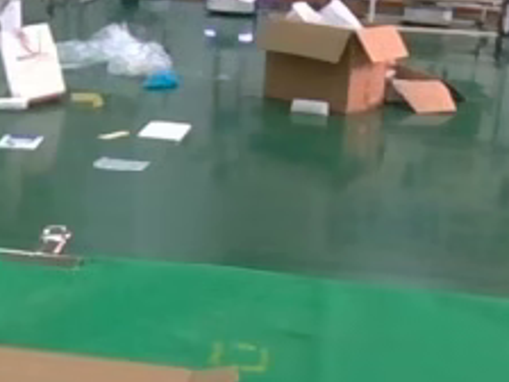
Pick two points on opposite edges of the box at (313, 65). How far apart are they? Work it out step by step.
Physical span ≈ 56.1 cm
Opposite edges: (267, 61), (387, 72)
Span in pixels = √((387 - 267)² + (72 - 61)²) = 121 px
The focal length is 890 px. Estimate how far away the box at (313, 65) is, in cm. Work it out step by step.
Distance from the camera = focal length × physical span / span in pixels = 890 × 56.1 / 121 = 412.6 cm
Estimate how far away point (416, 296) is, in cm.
72.8
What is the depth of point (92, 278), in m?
0.730
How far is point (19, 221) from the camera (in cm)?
281.6
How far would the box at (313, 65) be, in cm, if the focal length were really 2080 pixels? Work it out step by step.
Distance from the camera = focal length × physical span / span in pixels = 2080 × 56.1 / 121 = 964.4 cm
